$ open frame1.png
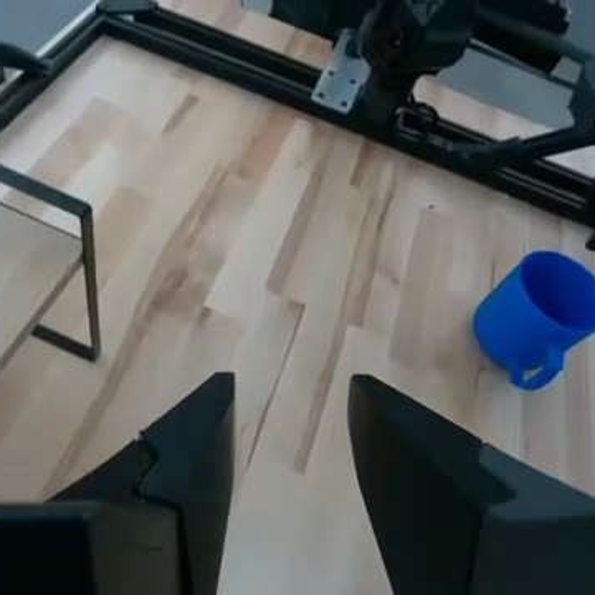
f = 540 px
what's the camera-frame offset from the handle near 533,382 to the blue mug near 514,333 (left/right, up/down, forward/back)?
1.0 cm left, 4.3 cm up, 1.3 cm forward

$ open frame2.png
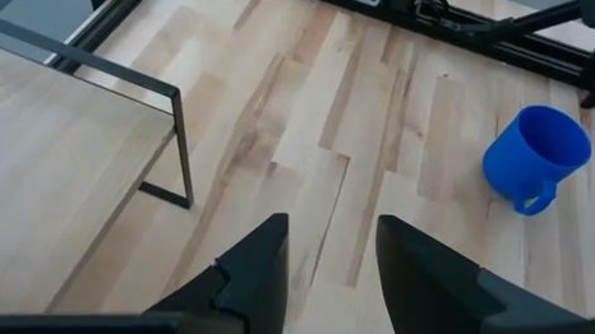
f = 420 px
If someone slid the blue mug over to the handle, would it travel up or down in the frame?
down

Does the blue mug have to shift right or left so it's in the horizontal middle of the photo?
left

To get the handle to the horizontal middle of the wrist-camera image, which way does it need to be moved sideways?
left

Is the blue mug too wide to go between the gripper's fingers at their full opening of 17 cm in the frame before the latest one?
no

